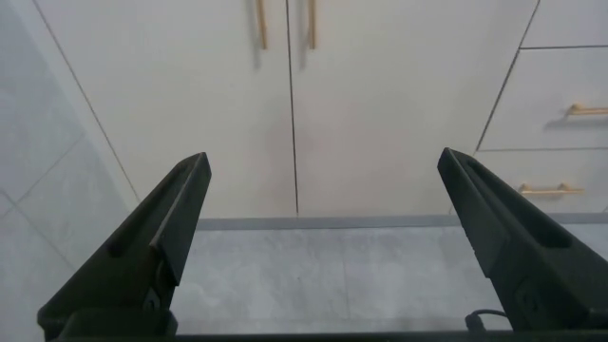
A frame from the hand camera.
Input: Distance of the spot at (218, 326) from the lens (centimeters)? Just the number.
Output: 69.5
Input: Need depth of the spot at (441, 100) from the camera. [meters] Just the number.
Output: 0.590
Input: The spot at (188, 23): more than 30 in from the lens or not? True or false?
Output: False
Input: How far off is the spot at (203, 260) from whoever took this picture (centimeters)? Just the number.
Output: 81.8
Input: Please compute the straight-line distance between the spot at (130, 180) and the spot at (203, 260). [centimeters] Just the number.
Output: 27.8
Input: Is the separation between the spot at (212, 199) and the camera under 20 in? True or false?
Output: False
